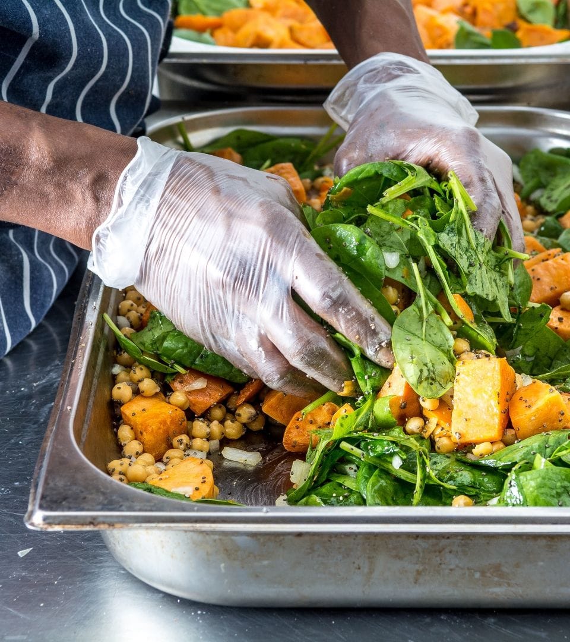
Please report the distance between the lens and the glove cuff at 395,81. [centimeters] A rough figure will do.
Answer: ~77 centimeters
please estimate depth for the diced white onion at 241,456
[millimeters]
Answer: ~667 millimeters
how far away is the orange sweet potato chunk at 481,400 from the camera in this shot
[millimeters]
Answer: ~599 millimeters
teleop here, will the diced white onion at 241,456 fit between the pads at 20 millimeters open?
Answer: yep
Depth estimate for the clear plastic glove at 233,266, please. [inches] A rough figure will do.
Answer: ~24 inches
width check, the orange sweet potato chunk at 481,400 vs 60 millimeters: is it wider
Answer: nope
